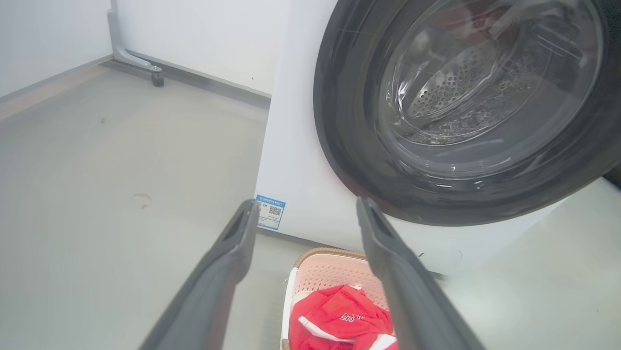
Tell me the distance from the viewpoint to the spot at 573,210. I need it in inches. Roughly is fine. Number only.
50
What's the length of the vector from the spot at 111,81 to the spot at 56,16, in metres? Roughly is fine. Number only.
0.27
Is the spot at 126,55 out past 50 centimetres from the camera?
Yep.
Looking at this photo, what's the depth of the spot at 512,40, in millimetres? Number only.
333
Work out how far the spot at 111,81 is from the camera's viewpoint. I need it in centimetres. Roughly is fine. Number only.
99
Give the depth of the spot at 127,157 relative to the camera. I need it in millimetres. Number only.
713
